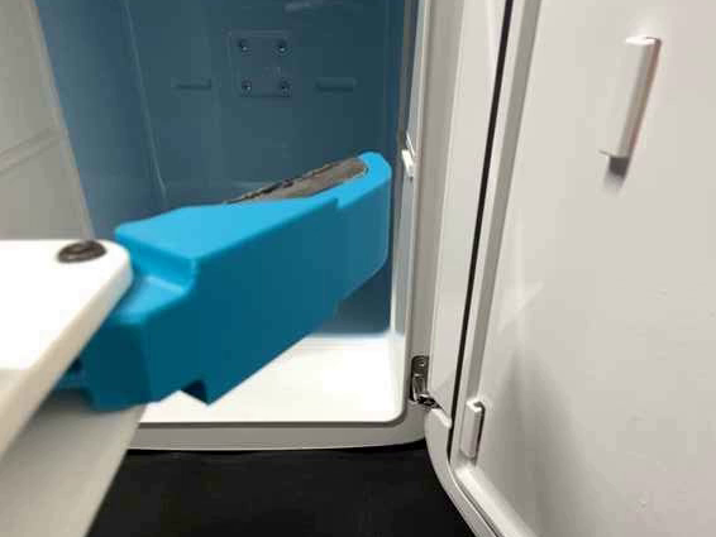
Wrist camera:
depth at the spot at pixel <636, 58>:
16 centimetres.
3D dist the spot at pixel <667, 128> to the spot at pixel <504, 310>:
11 centimetres.
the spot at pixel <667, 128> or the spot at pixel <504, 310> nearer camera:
The spot at pixel <667, 128>.
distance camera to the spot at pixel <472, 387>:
27 centimetres.
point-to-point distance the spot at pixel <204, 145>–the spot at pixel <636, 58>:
36 centimetres.
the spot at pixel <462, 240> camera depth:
26 centimetres.
